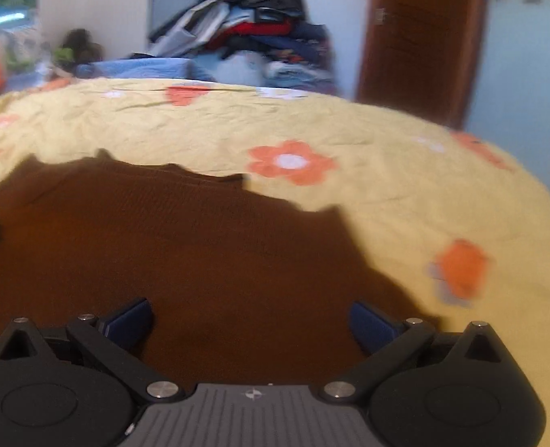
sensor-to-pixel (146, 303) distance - 12 cm.
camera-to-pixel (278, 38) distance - 167 cm.
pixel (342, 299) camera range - 17 cm.
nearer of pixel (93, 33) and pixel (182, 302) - Pixel (182, 302).
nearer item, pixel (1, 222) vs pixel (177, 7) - Pixel (1, 222).
